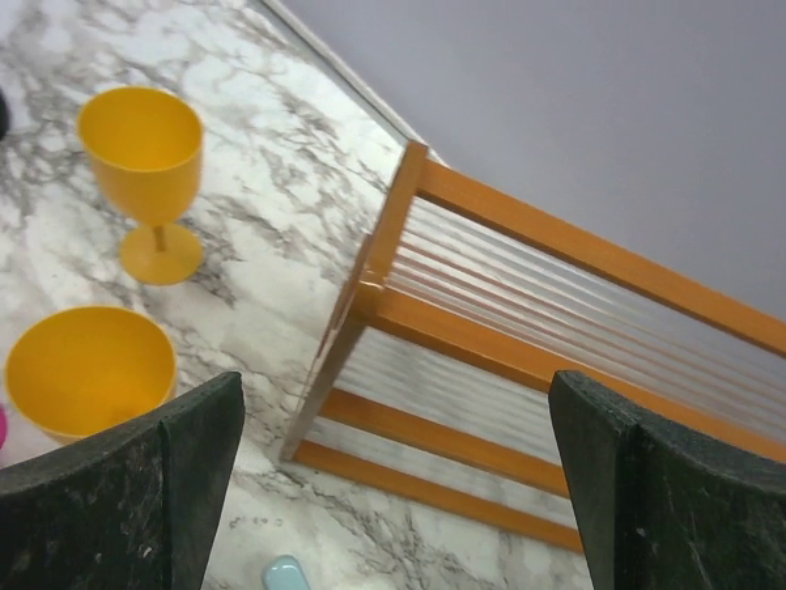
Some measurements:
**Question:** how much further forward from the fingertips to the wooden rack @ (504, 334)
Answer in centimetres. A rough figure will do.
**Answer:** 7 centimetres

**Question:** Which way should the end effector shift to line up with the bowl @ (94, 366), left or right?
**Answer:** left

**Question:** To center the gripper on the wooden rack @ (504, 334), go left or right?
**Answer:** right

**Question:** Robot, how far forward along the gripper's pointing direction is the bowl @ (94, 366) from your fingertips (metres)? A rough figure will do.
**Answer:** 0.11 metres

